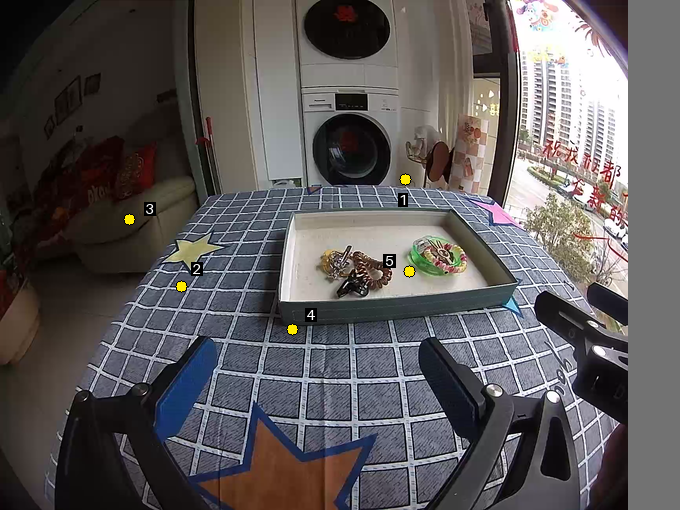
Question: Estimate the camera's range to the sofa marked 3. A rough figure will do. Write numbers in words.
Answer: Eighty-nine centimetres.

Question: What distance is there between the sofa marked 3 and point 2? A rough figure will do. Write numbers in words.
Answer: Ninety-four centimetres.

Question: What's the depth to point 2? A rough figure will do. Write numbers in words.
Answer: Thirty-one centimetres.

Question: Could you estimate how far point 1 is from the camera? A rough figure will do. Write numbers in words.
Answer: One hundred forty-seven centimetres.

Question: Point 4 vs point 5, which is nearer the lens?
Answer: Point 4.

